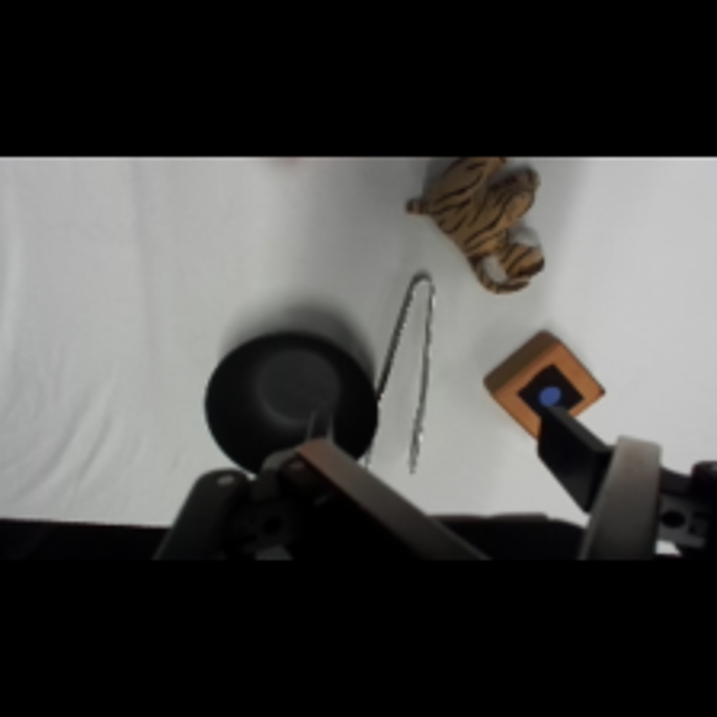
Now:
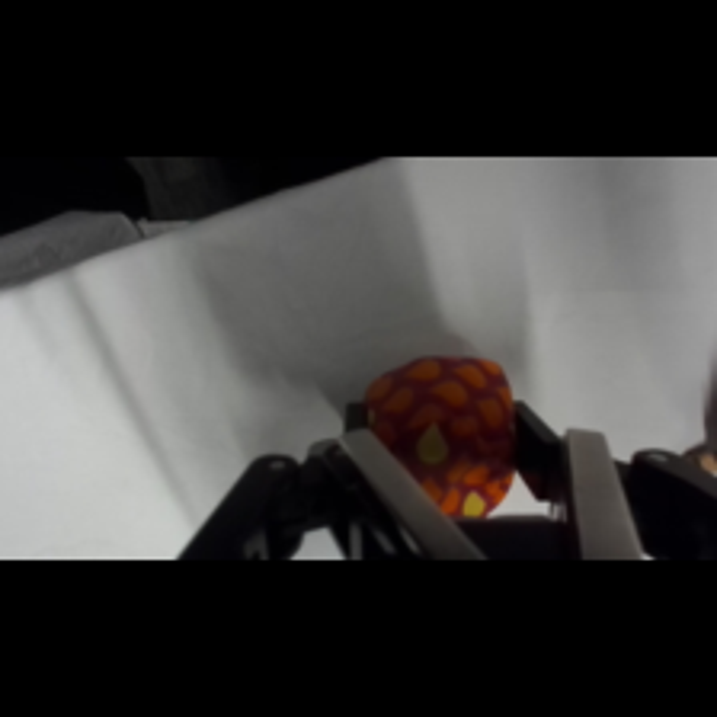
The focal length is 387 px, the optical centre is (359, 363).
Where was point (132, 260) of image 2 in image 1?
out of view
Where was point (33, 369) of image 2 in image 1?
out of view
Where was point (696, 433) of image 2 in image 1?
[417, 191]
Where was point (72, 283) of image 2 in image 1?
out of view
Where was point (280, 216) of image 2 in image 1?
out of view
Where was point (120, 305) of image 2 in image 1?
out of view
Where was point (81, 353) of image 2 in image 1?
out of view
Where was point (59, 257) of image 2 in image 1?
out of view
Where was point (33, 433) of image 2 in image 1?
out of view
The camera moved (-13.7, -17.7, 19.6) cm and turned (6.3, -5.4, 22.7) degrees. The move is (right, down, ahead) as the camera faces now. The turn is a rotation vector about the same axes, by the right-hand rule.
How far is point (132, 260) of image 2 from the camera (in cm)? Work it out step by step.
Match in image 1: out of view, so can't triangulate
Depth: about 15.8 cm
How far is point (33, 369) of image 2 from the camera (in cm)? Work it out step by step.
Match in image 1: out of view, so can't triangulate
Depth: about 16.6 cm
